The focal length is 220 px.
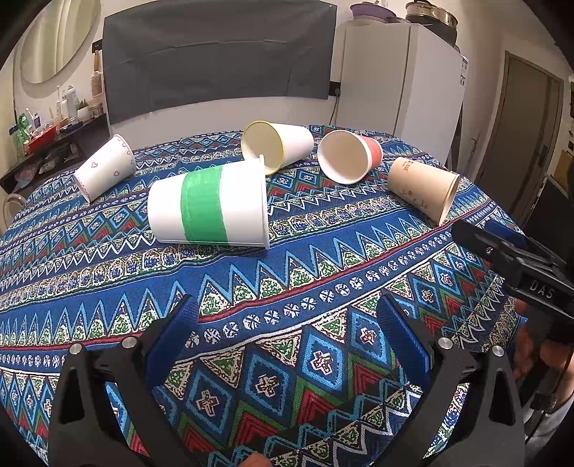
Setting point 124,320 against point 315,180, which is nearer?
point 124,320

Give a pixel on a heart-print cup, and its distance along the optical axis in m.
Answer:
(104,167), 0.218 m

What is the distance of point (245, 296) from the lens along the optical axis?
149 mm

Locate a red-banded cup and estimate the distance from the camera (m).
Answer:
(348,156), 0.268 m

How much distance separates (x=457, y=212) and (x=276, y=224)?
0.284 m

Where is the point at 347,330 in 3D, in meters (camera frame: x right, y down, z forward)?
(0.041, 0.064, 0.135)

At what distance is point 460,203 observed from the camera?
0.293 meters

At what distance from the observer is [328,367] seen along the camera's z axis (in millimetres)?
115

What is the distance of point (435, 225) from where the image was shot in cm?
23.5

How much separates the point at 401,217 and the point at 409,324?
19.2 cm

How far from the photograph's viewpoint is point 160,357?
6.6 cm

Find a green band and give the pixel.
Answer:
[208,208]

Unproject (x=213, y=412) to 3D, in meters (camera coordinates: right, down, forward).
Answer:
(-0.040, 0.098, 0.087)

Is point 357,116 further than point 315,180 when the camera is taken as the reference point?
Yes

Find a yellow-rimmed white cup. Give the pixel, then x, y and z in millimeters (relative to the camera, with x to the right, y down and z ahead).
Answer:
(276, 146), at (-11, -109, 259)

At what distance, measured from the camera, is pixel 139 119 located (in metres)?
0.784

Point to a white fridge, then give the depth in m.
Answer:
[402,83], 0.648 m

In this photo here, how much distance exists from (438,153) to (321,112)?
685 mm

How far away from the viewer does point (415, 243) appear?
0.206 m

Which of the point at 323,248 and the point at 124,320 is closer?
the point at 124,320

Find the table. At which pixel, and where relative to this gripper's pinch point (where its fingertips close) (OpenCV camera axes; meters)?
(323, 273), offset (0.030, -0.004, 0.041)

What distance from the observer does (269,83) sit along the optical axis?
3.001 ft

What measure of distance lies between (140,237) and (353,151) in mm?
264
